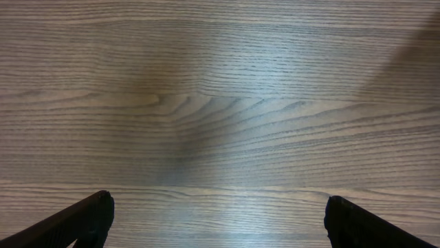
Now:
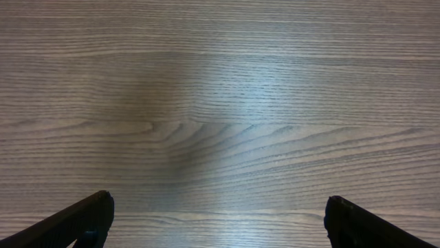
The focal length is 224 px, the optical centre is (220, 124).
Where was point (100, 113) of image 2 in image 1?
[105, 84]
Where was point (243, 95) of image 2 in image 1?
[254, 67]
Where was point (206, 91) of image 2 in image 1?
[215, 62]
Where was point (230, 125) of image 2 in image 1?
[240, 99]
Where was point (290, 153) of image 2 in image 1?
[301, 130]
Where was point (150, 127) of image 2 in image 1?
[157, 99]
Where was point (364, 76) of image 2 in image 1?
[385, 49]
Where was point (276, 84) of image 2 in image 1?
[290, 56]
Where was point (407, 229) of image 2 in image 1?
[418, 209]
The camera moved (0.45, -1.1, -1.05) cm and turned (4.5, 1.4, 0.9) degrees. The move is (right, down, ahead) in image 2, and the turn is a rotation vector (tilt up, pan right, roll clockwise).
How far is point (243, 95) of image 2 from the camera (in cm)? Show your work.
Same point in image 1: (254, 67)
Lens distortion: small
Corrected for the turn = (254, 67) rotated by (-4.5, -1.4, -0.9) degrees = (247, 85)
Shift in y = 85 - 95 = -10 px
Pixels from centre = 85 - 124 = -39 px
Depth = (focal length · move down - pixels from centre · move ahead) / shift = (224 · (-1.1) - (-39) · (-1.05)) / (-10) = (-246.4 - 40.95) / (-10) = -287.35 / (-10) = 28.7 cm
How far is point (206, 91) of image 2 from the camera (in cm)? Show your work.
Same point in image 1: (215, 62)
Lens distortion: small
Corrected for the turn = (215, 62) rotated by (-4.5, -1.4, -0.9) degrees = (209, 81)
Shift in y = 81 - 91 = -10 px
Pixels from centre = 81 - 124 = -43 px
Depth = (focal length · move down - pixels from centre · move ahead) / shift = (224 · (-1.1) - (-43) · (-1.05)) / (-10) = (-246.4 - 45.15) / (-10) = -291.55 / (-10) = 29.2 cm
